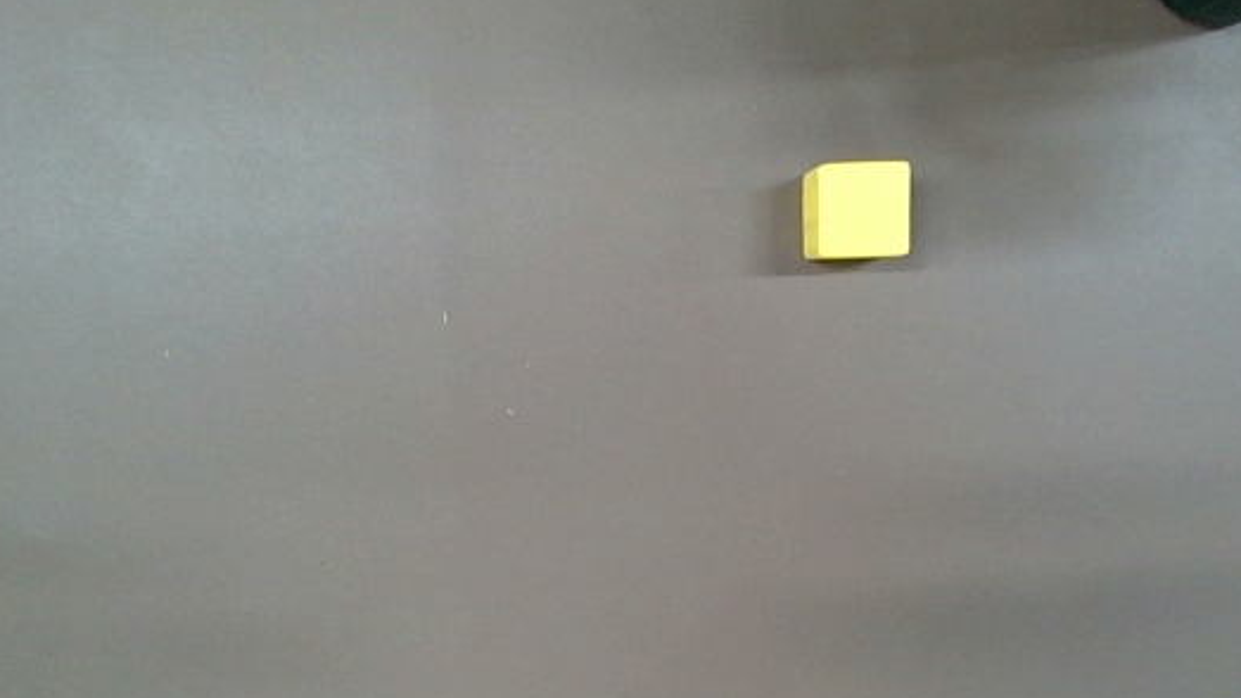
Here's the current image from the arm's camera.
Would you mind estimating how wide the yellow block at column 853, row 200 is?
57 mm

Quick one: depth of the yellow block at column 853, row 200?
488 mm

